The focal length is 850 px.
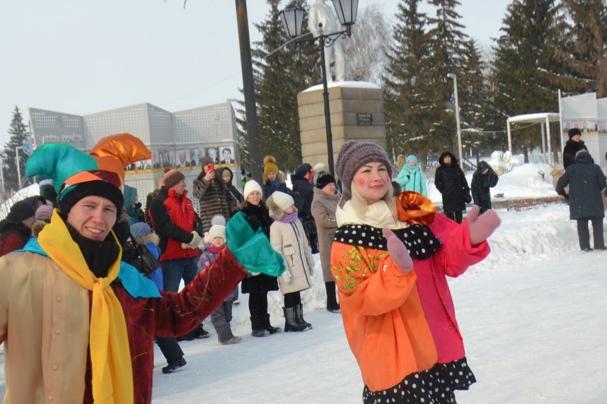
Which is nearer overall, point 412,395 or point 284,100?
point 412,395

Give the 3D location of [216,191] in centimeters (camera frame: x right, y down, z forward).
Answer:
(-112, -14, 1086)

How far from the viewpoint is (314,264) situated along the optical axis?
12.0 meters

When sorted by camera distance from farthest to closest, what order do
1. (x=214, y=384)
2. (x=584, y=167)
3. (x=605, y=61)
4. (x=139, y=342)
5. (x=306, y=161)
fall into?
1. (x=605, y=61)
2. (x=306, y=161)
3. (x=584, y=167)
4. (x=214, y=384)
5. (x=139, y=342)

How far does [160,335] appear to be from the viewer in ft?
10.2

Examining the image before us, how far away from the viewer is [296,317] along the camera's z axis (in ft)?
32.3

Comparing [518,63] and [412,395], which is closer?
[412,395]

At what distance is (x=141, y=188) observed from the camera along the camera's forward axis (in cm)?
1827

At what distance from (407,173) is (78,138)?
10.2 meters

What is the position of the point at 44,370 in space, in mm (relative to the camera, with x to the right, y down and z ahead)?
(-841, 547, 2742)

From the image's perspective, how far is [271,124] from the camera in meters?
51.6

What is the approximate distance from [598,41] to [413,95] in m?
10.8

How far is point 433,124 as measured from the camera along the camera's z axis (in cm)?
5146

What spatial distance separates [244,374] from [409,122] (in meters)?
45.0

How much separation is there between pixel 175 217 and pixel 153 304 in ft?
21.4

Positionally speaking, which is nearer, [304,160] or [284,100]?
[304,160]

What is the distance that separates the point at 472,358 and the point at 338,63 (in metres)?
15.4

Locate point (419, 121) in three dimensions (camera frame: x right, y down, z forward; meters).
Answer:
(7.02, -4.88, 51.95)

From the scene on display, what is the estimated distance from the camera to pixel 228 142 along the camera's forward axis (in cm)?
2280

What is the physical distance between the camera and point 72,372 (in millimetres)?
2748

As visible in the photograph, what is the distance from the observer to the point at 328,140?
13.3 metres

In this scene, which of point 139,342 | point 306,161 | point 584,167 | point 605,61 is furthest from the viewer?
point 605,61

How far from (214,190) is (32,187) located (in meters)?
7.50
